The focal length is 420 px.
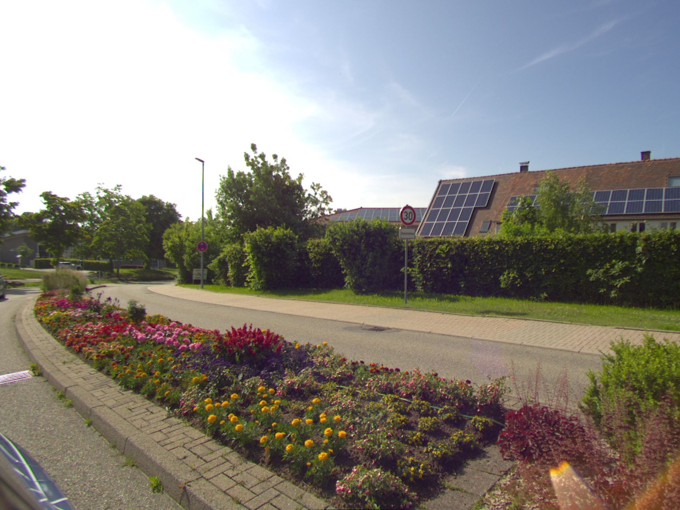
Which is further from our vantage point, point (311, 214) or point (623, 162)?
point (623, 162)

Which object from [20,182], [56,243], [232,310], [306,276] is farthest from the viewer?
[56,243]

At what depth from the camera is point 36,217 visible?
145 ft

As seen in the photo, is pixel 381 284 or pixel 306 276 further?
pixel 306 276

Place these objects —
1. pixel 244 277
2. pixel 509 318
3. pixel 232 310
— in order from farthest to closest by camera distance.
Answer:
pixel 244 277, pixel 232 310, pixel 509 318

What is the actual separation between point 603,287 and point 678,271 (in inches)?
74.6

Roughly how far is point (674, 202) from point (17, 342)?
3278cm

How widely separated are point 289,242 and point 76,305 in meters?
9.80

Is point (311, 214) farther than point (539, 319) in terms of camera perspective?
Yes

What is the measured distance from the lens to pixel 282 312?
13746mm

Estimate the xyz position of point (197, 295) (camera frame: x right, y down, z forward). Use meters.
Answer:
(-7.40, 2.04, 22.49)

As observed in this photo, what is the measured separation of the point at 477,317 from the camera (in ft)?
34.7

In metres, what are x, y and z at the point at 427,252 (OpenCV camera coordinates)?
(3.50, -0.09, 16.73)

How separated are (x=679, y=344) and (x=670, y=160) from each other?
28.8 metres

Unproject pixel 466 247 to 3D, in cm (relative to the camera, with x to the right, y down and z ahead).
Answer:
(472, -29, 1567)

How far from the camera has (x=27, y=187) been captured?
34567 mm

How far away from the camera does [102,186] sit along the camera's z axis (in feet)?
256

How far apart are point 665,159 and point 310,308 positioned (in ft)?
96.2

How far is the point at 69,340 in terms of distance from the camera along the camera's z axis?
7.53m

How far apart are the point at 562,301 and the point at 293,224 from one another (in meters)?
18.0

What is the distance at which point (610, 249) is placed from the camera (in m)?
12.2

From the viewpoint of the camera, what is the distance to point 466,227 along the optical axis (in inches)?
1339

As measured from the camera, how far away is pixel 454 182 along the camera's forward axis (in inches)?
1533
